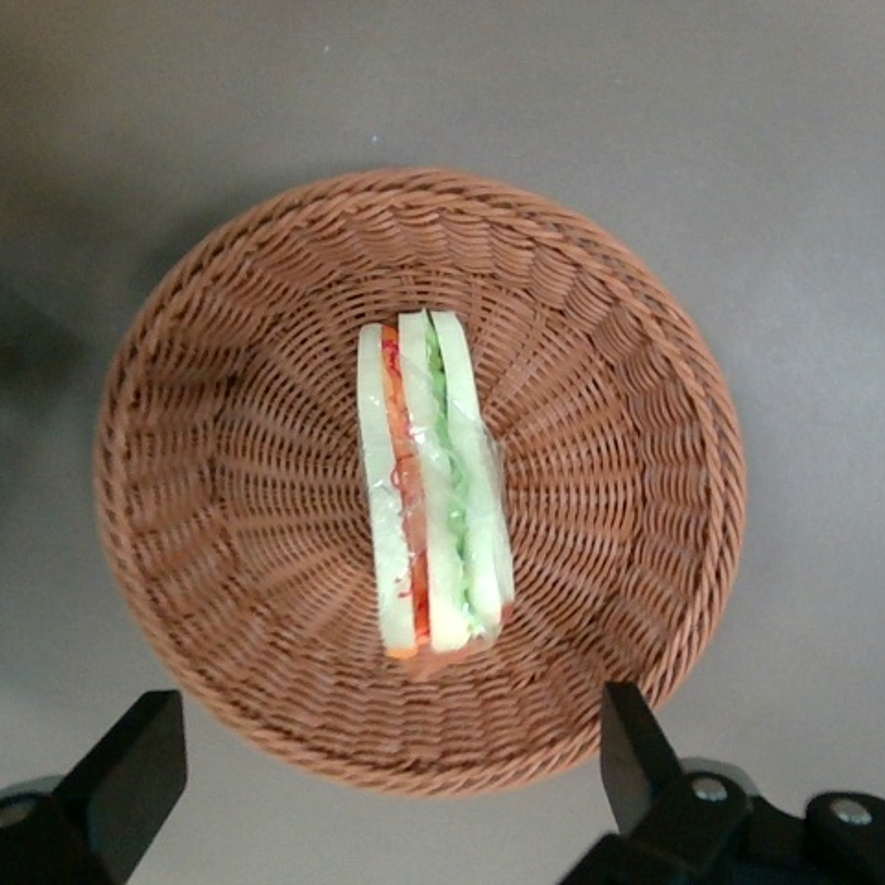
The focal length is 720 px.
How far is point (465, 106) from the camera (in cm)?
32.8
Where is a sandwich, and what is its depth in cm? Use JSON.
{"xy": [434, 489], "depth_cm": 27.5}
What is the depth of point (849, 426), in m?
0.355
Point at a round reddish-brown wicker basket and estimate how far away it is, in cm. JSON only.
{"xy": [235, 461], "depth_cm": 36.1}
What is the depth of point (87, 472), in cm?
38.1
